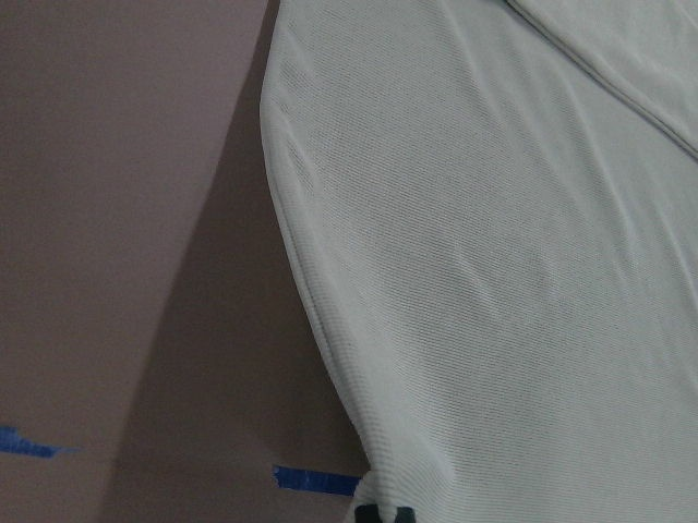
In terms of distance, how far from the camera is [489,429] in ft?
1.042

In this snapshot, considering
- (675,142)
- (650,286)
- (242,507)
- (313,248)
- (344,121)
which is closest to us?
(313,248)

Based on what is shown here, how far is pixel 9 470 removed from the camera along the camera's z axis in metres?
0.208

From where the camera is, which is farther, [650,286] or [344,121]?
[650,286]

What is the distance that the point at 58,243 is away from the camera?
8.86 inches

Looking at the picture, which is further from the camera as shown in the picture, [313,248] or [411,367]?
[411,367]

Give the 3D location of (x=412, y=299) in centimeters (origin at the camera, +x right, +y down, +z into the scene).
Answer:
(3.8, 2.1, 30.3)

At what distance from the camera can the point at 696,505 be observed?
402 mm

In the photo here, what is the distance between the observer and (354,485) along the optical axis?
0.899 ft

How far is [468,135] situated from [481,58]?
0.060 m

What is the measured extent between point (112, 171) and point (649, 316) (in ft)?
1.296

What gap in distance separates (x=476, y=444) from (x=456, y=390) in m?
0.036

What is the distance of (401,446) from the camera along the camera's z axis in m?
0.177

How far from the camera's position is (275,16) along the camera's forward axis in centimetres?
28.4

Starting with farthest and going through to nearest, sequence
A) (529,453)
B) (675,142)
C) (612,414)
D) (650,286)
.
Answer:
(675,142)
(650,286)
(612,414)
(529,453)

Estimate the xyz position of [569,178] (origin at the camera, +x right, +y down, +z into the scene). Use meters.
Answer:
(0.164, -0.064, 0.378)

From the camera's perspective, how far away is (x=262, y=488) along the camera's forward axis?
0.827ft

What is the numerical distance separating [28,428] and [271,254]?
0.432ft

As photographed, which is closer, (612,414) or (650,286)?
(612,414)

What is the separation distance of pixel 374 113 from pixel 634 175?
0.242 metres

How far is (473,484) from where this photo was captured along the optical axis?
308 millimetres

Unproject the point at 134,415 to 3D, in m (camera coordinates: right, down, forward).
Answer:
(-0.098, 0.069, 0.231)

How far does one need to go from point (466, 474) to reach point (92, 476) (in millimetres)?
205
